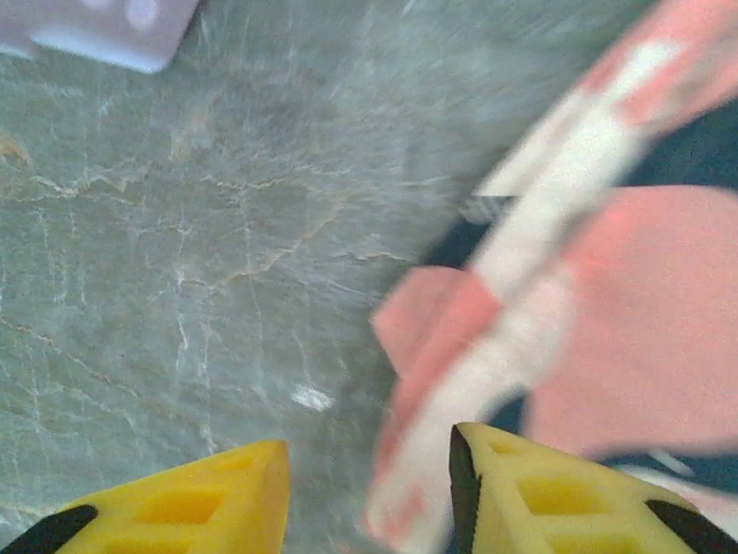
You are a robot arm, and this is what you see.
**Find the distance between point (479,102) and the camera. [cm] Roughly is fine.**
Close to 12 cm.

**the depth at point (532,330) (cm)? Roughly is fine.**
About 12 cm from the camera.

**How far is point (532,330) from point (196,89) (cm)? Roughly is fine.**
Estimated: 12 cm.

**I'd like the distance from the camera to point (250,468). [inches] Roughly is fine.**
About 3 in from the camera.

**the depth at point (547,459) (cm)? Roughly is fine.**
Maybe 8 cm.

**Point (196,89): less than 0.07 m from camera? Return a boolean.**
False

